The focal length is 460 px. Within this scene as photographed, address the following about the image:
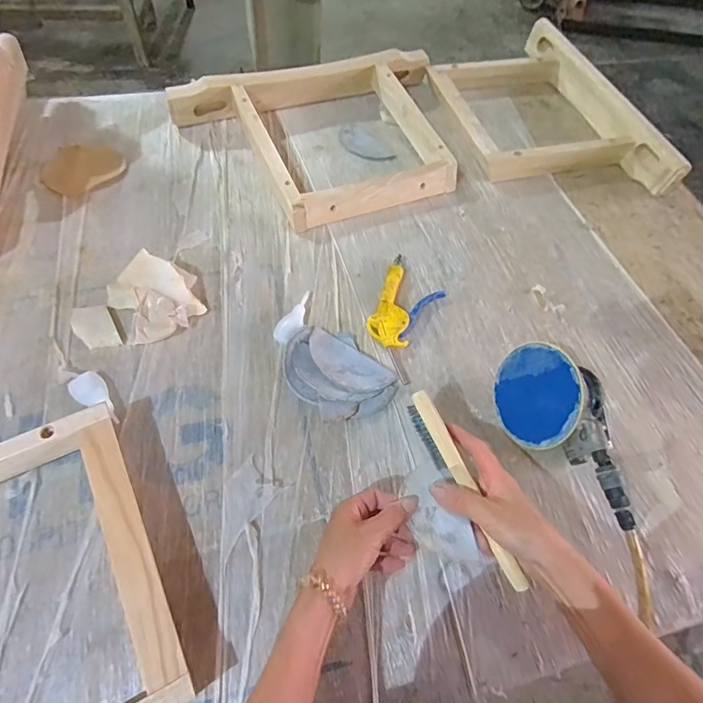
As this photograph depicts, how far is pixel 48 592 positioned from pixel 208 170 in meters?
0.606

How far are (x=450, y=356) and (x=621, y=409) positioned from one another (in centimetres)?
21.9

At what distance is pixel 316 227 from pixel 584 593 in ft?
1.830

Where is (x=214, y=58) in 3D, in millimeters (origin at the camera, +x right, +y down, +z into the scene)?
(-644, -1380, 2189)

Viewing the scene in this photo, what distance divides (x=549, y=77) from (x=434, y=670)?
1.042 m

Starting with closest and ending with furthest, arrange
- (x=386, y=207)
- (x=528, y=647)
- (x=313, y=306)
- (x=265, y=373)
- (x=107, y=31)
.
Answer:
(x=528, y=647) → (x=265, y=373) → (x=313, y=306) → (x=386, y=207) → (x=107, y=31)

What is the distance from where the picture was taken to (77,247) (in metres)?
0.655

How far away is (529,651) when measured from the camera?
0.445m

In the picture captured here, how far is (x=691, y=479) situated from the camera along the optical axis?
1.774 feet

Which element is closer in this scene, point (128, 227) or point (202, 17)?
point (128, 227)

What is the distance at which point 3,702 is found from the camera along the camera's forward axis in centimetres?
39.7

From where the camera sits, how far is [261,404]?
1.809 feet

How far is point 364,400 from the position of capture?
552mm

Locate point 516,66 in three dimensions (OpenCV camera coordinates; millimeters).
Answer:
(320, -551, 898)

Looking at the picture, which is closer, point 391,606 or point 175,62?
point 391,606

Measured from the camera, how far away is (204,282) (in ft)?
2.083

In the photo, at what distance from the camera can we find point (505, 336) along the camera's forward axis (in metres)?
0.628

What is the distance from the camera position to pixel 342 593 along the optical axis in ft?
1.234

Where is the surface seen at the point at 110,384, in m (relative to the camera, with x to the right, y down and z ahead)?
(-0.285, 0.039, 0.548)

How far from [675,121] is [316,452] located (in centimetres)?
245.3

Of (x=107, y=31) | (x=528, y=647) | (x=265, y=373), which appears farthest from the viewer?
(x=107, y=31)

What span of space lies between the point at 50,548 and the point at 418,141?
76.7 cm
